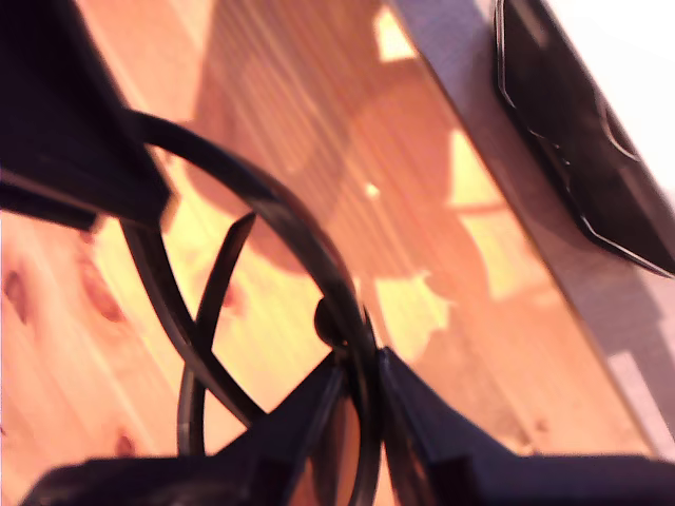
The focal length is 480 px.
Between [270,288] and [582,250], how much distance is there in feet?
0.490

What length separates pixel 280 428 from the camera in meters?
0.089

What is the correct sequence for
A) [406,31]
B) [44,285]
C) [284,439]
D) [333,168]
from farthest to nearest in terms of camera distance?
[44,285] → [333,168] → [406,31] → [284,439]

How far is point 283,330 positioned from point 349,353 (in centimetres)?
15.1

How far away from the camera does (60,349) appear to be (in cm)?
33.0

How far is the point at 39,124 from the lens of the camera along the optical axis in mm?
84

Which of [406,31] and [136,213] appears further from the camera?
[406,31]

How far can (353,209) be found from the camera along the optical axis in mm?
224

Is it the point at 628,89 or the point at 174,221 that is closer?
the point at 628,89

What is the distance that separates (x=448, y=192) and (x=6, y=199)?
156 mm

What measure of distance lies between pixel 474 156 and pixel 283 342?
0.137 meters

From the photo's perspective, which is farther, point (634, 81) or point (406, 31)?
point (406, 31)

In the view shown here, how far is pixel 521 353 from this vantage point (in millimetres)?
210

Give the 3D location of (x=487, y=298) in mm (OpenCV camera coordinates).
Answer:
(63, 18, 210)

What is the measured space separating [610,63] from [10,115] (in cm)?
17.5

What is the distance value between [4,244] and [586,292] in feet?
1.168

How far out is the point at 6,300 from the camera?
340 millimetres

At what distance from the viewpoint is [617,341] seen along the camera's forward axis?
0.195m

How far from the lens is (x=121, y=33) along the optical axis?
0.251m

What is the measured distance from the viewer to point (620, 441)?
0.203 metres

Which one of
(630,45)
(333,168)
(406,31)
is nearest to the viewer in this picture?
(630,45)

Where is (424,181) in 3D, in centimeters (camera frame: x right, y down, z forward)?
(3.5, -3.4, 20.9)

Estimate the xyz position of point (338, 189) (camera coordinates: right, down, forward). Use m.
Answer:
(-0.003, -0.033, 0.225)
